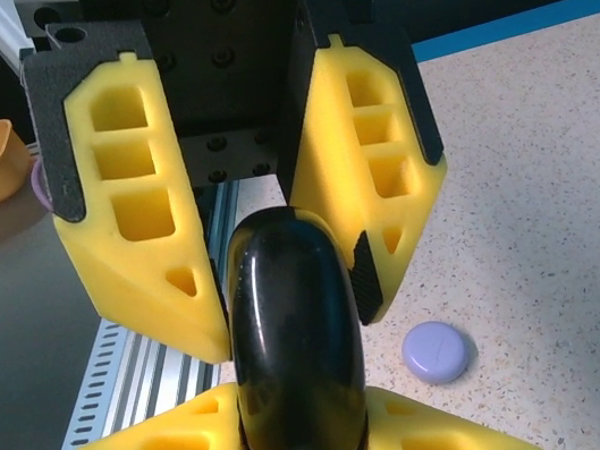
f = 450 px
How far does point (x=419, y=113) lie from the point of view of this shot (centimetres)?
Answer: It's roughly 10.7 cm from the lens.
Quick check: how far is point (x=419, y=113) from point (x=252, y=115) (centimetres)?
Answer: Around 5.5 cm.
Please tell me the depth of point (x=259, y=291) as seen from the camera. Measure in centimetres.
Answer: Close to 6.3 cm.
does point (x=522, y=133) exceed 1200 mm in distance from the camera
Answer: Nope
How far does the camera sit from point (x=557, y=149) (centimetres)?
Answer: About 46.3 cm from the camera.
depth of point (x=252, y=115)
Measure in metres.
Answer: Approximately 0.140 m.
